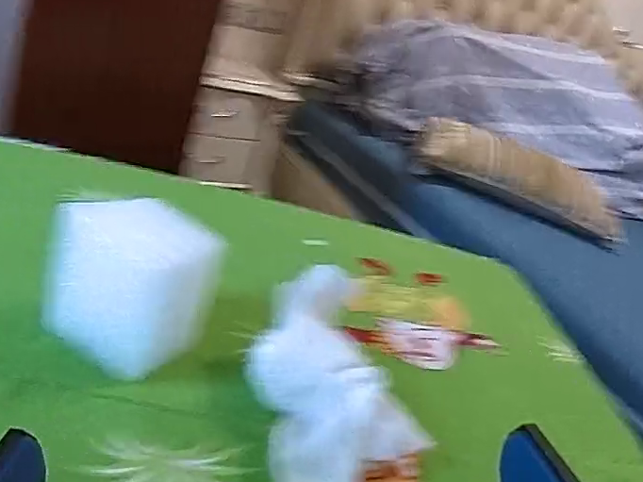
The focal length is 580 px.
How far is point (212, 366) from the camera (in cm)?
29.0
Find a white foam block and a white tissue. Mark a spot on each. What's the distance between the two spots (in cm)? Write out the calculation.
White foam block: at (131, 274), depth ≈ 23.7 cm
White tissue: at (340, 423), depth ≈ 23.6 cm
Offset across the image ≈ 10.7 cm
Depth offset = 23.7 - 23.6 = 0.1 cm
Straight-line distance = √(offset across the image² + depth offset²) = √(10.7² + 0.1²) = 10.7 cm
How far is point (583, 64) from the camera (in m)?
1.799
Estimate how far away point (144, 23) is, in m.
0.720
